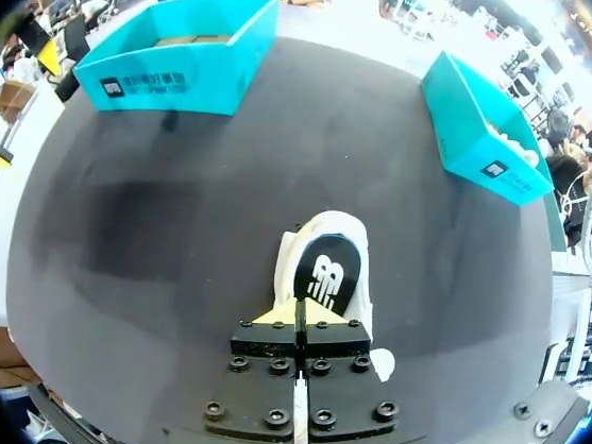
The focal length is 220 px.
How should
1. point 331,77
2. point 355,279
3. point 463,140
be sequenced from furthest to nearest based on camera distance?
point 331,77 → point 463,140 → point 355,279

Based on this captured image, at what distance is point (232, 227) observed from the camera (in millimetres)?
286

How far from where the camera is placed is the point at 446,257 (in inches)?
12.40

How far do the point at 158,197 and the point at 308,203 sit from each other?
221 millimetres

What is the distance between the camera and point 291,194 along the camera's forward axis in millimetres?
310

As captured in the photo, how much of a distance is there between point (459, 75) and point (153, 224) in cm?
61.8

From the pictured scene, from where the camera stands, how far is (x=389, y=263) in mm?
299

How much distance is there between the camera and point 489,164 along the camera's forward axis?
12.01 inches

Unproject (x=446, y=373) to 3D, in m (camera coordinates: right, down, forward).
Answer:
(0.259, 0.266, 0.254)

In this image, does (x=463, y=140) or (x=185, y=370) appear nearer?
(x=185, y=370)

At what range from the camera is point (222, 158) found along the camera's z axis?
1.027 feet

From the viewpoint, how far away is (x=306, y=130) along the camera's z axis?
34.7cm

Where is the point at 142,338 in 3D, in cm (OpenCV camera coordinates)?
(-21.1, 16.1, 22.4)

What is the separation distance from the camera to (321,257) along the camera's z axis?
0.202 meters

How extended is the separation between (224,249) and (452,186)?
0.423 metres

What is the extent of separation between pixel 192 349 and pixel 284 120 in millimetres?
372

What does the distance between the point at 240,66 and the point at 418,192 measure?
0.358m

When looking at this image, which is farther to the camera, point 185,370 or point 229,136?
point 229,136

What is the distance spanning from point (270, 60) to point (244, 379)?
533mm

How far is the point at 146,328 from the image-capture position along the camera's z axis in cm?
22.9

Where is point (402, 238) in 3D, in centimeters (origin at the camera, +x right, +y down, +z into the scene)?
(16.2, 2.6, 31.4)

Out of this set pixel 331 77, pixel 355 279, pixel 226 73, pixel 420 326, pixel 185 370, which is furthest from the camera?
pixel 331 77

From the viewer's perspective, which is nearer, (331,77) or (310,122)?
(310,122)
